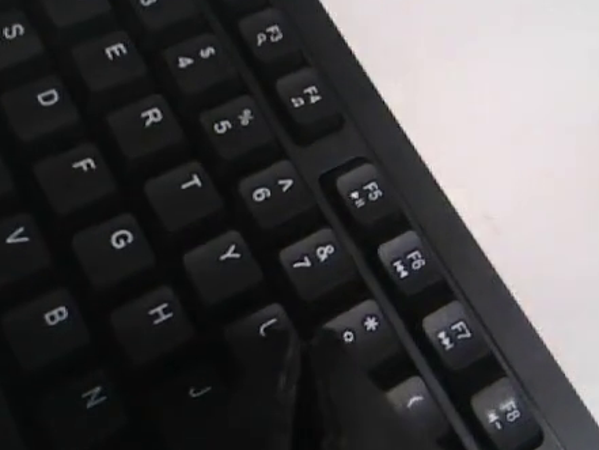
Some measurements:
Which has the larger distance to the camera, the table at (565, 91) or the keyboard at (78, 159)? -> The table
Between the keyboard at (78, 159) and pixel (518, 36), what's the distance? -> 14.2 centimetres
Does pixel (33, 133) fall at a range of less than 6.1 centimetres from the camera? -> No
